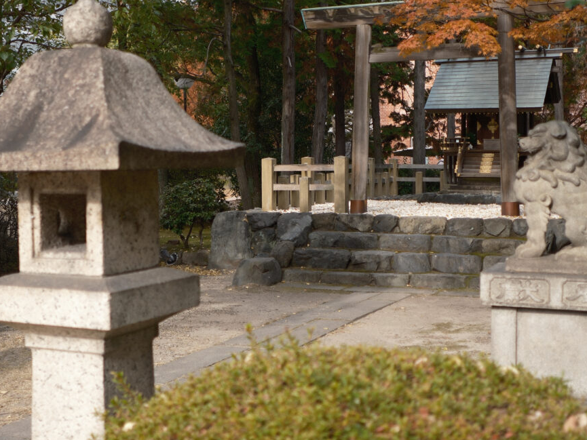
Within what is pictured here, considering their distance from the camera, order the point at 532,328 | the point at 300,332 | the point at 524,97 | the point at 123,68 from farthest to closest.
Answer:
the point at 524,97 → the point at 300,332 → the point at 532,328 → the point at 123,68

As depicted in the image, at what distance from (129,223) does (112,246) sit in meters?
0.16

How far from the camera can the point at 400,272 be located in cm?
1062

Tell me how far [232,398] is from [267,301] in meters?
7.03

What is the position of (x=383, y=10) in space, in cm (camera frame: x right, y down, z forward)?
(153, -358, 1248)

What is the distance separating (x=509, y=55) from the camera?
11939mm

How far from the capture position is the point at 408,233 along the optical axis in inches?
433

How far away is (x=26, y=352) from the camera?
7143 millimetres

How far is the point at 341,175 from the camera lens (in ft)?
39.5

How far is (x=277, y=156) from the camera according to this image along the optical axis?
2140cm

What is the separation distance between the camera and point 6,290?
3.23 m

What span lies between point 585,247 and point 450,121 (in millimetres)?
19006

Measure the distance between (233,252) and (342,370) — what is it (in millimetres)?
9837

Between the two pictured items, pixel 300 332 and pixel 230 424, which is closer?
pixel 230 424

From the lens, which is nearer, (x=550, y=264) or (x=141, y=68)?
(x=141, y=68)

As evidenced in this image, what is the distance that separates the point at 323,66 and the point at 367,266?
961 cm

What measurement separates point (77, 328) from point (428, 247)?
8.16 meters

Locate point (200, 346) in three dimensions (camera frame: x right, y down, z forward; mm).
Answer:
(-912, 1239, 7154)

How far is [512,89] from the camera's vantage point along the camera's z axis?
39.3 ft

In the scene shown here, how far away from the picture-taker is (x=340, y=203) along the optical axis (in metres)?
12.1

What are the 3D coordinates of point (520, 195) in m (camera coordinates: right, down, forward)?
(1.67, -0.18, 5.37)

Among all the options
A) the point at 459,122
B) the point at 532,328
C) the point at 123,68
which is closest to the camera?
the point at 123,68

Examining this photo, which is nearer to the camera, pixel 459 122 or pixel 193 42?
pixel 193 42
